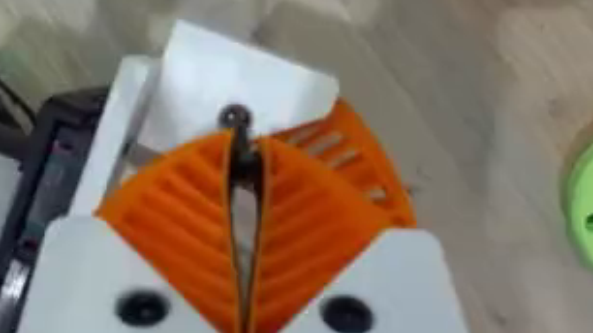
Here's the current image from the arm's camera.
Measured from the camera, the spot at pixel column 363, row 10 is 36.9 cm away.
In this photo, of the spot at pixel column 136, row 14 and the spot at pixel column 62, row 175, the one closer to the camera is the spot at pixel column 62, row 175.
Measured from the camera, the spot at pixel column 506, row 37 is 36.5 cm away.
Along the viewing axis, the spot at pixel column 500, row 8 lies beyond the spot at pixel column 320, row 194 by 20.3 cm.
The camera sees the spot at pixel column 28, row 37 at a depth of 39.6 cm.
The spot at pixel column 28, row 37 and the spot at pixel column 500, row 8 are 26.0 cm apart.
